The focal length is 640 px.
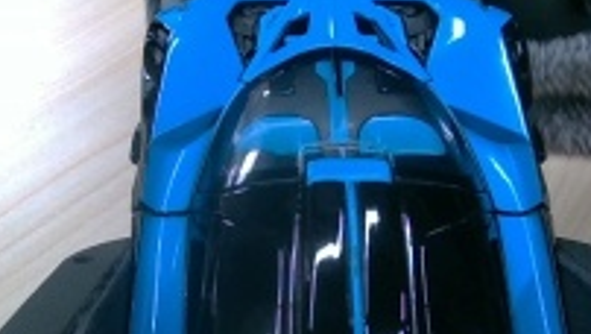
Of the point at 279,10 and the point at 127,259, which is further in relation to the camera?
the point at 279,10

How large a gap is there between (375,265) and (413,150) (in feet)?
0.062

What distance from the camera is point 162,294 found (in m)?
0.081

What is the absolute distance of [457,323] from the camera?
7.5cm

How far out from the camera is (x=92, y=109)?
0.269 metres

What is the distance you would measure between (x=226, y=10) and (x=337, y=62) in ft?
0.070

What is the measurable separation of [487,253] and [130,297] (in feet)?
0.153

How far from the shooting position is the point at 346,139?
87 mm

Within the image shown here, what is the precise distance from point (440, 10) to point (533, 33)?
6.0 centimetres

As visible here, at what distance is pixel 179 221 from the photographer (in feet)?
0.278

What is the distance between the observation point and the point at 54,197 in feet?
0.778

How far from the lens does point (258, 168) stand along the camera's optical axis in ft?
0.276

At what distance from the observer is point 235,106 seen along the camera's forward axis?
0.093 m

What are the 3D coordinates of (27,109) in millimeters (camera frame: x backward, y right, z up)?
(-266, -112, 23)

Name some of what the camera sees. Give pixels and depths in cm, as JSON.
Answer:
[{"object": "car", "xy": [337, 285], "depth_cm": 7.4}]

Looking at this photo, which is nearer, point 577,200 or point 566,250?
point 566,250

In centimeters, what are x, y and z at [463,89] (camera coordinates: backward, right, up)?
(-9.6, 2.5, 1.1)

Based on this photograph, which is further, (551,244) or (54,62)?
(54,62)
